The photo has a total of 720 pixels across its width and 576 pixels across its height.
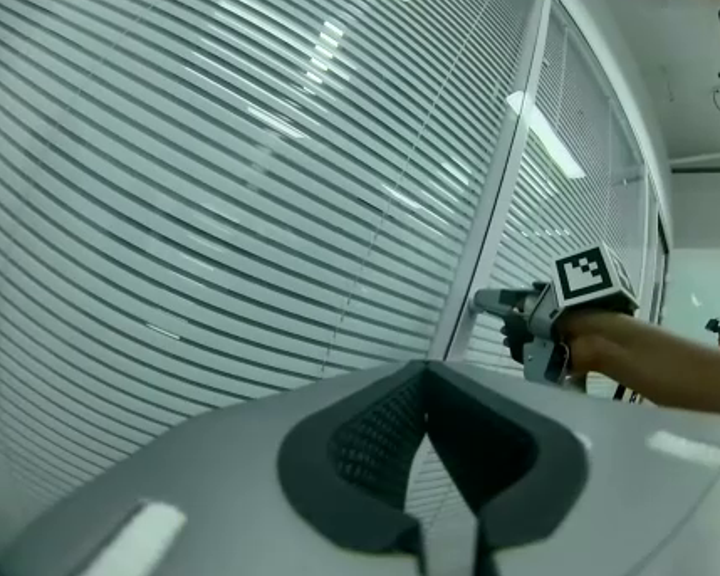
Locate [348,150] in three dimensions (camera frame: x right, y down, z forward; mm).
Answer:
(-22, -173, 298)

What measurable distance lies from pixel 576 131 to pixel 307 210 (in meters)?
0.81

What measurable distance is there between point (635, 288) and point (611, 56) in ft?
4.46

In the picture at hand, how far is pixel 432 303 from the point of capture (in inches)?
14.58

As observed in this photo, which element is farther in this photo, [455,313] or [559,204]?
[559,204]

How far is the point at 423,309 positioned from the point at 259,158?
0.956 feet

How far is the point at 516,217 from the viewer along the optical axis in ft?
1.37

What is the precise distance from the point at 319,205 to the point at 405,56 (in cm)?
28.3

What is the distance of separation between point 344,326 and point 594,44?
1572 millimetres

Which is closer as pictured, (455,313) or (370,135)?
(370,135)

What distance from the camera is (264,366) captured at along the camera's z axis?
11.78 inches

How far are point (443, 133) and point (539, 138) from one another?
30.7 centimetres

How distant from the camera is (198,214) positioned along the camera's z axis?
0.26 metres

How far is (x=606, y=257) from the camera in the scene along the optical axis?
0.565 feet

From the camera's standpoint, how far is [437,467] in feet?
1.34

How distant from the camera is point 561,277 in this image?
206mm

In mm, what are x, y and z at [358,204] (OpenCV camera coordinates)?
(-5, -105, 313)

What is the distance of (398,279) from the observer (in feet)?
1.14

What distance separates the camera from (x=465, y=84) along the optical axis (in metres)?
0.34

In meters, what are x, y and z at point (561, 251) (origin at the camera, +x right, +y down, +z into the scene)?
(0.491, -0.077, 0.491)

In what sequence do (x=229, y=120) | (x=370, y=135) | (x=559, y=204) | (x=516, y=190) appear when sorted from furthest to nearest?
(x=559, y=204), (x=516, y=190), (x=370, y=135), (x=229, y=120)

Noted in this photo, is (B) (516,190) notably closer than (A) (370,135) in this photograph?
No

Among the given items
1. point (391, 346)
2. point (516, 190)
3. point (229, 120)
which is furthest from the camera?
point (516, 190)
